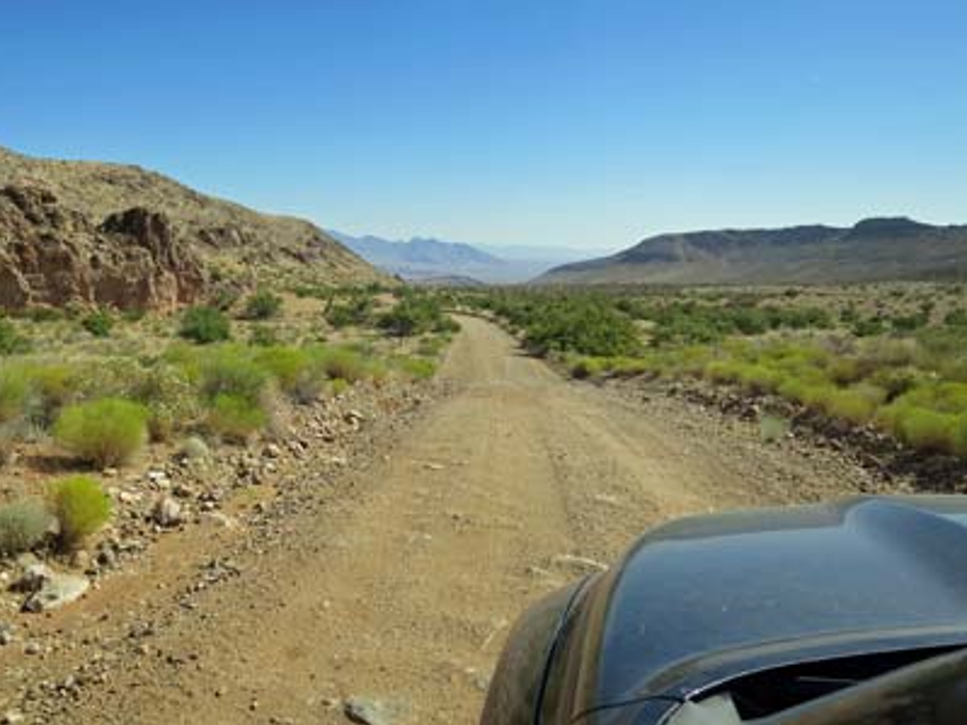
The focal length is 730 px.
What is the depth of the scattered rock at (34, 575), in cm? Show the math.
Opposite edges: (41, 562), (20, 592)
Real size ≈ 29.4 cm
Apparent size = √((41 − 20)² + (592 − 562)²) = 37 px
Distance = focal length × real size ÷ apparent size = 730 × 29.4 ÷ 37 = 580.1 cm
